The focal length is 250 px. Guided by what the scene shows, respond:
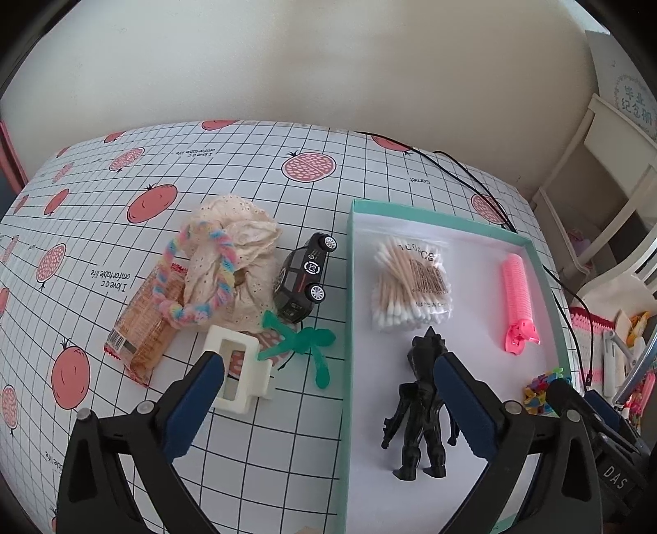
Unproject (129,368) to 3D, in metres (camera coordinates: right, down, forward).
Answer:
(-0.137, 0.060, 0.128)

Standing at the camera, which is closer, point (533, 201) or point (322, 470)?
point (322, 470)

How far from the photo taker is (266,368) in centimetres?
13.6

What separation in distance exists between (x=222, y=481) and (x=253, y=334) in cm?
11.1

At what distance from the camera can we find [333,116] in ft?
1.27

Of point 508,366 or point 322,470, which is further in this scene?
point 508,366

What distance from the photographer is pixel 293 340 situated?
162 mm

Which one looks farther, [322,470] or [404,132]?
[404,132]

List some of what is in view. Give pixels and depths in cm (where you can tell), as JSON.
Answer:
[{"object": "snack packet", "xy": [144, 324], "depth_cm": 14.4}, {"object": "rainbow rope", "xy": [197, 271]}, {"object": "teal-rimmed white tray", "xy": [352, 329], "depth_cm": 15.5}, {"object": "black toy car", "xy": [303, 275], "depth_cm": 16.8}, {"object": "white clip", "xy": [238, 369]}, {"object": "cream cloth", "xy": [234, 254], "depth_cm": 15.8}]

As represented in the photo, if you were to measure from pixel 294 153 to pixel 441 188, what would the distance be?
0.20 meters

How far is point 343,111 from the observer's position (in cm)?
37.5

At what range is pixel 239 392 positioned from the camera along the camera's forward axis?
0.440 ft

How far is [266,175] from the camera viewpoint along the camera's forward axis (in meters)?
0.27

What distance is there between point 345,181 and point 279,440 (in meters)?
0.27

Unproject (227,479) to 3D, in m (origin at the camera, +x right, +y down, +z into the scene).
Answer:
(-0.067, 0.133, 0.121)

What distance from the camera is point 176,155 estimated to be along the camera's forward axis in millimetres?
287

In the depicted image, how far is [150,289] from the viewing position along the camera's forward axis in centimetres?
15.7

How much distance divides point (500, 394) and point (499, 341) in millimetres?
50
